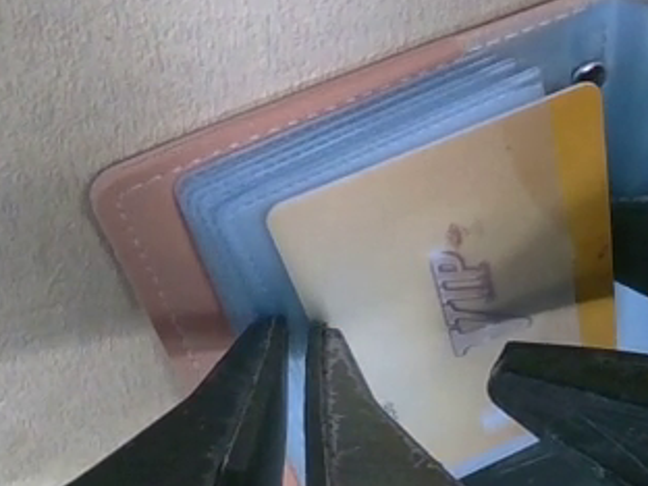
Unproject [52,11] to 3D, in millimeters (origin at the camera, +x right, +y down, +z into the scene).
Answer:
(-33, -28, 107)

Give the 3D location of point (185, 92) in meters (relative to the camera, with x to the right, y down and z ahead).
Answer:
(-0.019, -0.021, 0.122)

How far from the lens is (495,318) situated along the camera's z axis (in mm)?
160

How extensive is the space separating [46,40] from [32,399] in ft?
0.223

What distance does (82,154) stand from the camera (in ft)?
0.402

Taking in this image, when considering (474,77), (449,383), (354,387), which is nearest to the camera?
(354,387)

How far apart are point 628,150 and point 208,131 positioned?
7.6 cm

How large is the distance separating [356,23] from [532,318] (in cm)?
6.8

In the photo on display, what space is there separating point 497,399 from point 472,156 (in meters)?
0.045

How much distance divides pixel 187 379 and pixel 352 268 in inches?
1.47

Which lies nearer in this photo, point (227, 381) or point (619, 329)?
point (227, 381)

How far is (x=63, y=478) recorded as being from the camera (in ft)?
0.558

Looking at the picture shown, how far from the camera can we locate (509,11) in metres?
0.133

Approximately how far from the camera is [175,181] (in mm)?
128

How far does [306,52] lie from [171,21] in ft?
0.067

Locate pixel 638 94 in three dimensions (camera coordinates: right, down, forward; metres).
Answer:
(0.053, -0.025, 0.147)

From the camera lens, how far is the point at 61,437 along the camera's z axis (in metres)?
0.161

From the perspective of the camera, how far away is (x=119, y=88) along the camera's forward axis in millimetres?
117

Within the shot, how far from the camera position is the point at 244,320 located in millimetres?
146

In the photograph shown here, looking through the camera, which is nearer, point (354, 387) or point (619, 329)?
point (354, 387)

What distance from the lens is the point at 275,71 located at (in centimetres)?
12.5

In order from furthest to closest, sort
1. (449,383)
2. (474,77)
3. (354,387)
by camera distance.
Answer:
(449,383) → (474,77) → (354,387)
